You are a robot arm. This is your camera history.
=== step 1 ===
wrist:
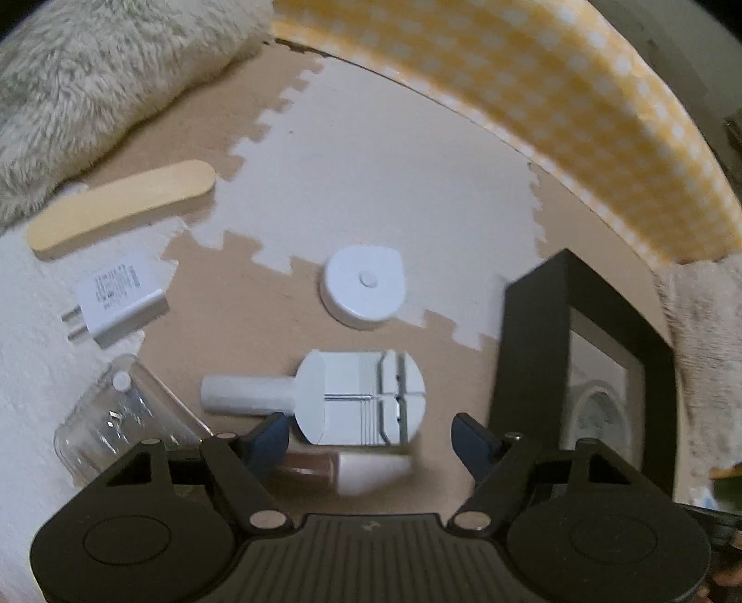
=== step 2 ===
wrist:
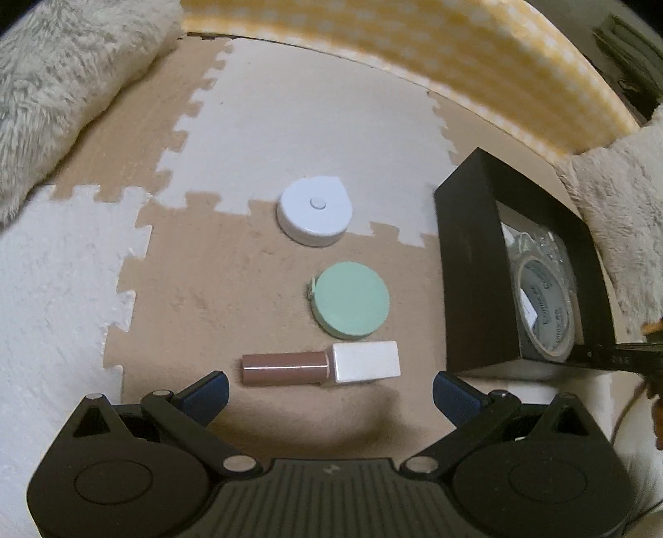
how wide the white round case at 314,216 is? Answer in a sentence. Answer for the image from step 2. Measured across, the white round case at 314,216 comes to 5.4 cm.
